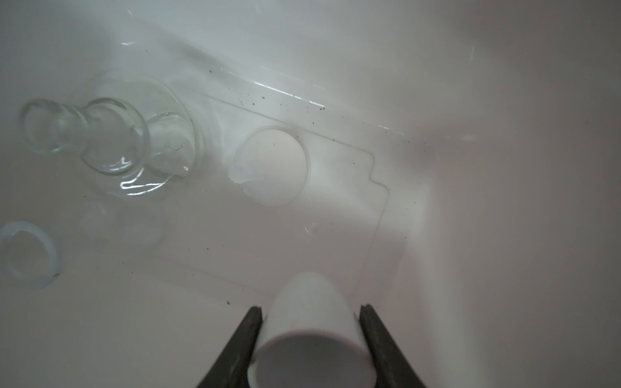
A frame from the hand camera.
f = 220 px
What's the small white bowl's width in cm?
6.1 cm

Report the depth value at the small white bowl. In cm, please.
18.0 cm

